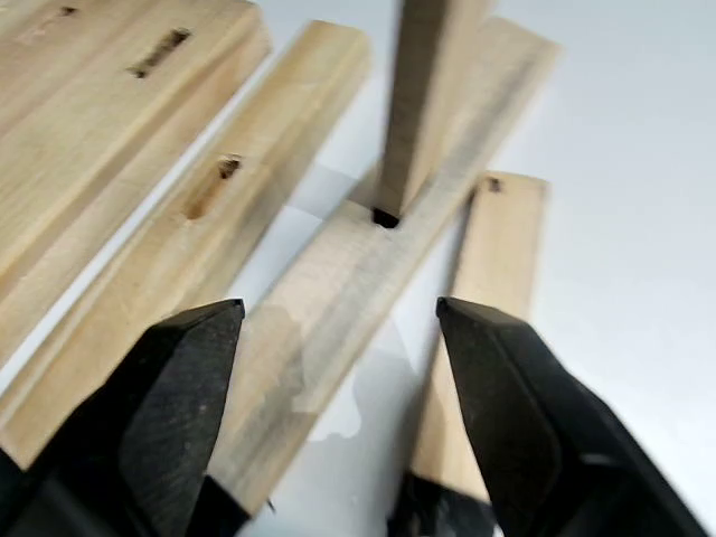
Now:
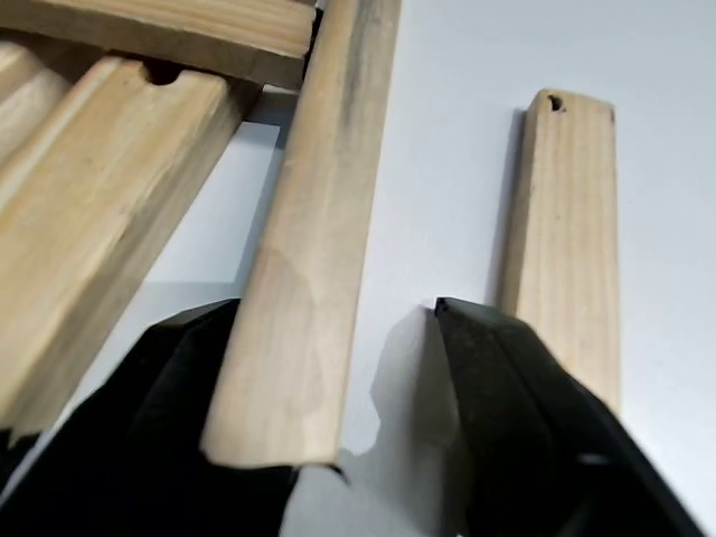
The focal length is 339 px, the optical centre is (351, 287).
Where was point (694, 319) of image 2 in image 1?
[634, 372]
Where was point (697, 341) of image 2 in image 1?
[636, 393]
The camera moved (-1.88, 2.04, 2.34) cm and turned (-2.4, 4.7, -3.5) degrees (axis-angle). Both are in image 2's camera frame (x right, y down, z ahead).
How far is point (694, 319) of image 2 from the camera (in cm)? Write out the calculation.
Match in image 1: (634, 372)
Lens distortion: small
With the camera's turn undone = (634, 372) rotated by (2.4, -4.7, 3.5) degrees = (583, 367)
Shift in x = 583 − 694 = -111 px
Pixels from centre = 583 − 351 = 232 px
Depth = (focal length × move right − pixels from centre × move ahead) ÷ shift = (339 × (-1.88) − 232 × 2.34) ÷ (-111) = (-637.32 − 542.88) ÷ (-111) = -1180.2 ÷ (-111) = 10.6 cm
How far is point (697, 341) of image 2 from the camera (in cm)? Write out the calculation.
Match in image 1: (636, 393)
Lens distortion: small
With the camera's turn undone = (636, 393) rotated by (2.4, -4.7, 3.5) degrees = (583, 387)
Shift in x = 583 − 697 = -114 px
Pixels from centre = 583 − 351 = 232 px
Depth = (focal length × move right − pixels from centre × move ahead) ÷ shift = (339 × (-1.88) − 232 × 2.34) ÷ (-114) = (-637.32 − 542.88) ÷ (-114) = -1180.2 ÷ (-114) = 10.4 cm
